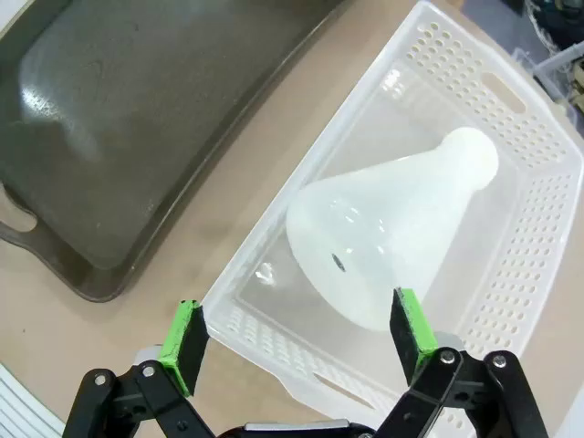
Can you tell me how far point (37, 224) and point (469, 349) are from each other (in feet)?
1.235

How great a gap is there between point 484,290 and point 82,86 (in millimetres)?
411

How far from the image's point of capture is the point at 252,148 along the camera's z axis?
0.254m

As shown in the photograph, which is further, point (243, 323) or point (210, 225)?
point (210, 225)

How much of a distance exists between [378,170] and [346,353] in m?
0.148

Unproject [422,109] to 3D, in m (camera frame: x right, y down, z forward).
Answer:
(0.120, -0.109, 0.279)

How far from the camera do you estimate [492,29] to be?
1.192 m

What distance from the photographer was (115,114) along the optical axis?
234mm

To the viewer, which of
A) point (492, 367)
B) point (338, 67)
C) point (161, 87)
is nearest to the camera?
point (492, 367)

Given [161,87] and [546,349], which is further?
[546,349]

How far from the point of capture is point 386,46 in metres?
0.197

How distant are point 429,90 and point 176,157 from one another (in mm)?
238

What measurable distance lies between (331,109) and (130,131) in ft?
0.549

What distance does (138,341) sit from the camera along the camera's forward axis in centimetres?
23.0

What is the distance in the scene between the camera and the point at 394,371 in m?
0.257

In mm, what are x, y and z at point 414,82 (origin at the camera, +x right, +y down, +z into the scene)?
(117, -138, 281)

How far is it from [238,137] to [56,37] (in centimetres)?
22.9

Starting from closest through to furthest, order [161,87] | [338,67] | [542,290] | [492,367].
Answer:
[492,367] → [542,290] → [161,87] → [338,67]

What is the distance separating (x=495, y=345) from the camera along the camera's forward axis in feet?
0.711

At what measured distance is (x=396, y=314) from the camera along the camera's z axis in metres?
0.133

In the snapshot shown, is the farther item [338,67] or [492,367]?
[338,67]

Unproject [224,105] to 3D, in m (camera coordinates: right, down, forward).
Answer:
(-0.055, -0.097, 0.248)

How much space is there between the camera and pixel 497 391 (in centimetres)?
7.5
